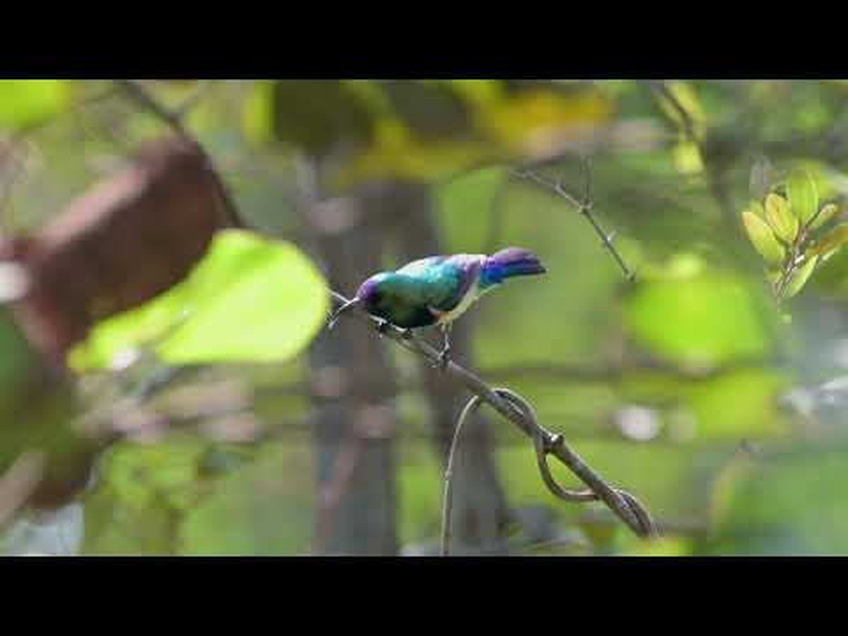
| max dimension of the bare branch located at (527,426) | 0.175 metres |
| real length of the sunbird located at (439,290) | 0.096 metres |
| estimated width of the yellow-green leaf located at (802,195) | 0.013 metres |
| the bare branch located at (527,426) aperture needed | 0.008 metres |
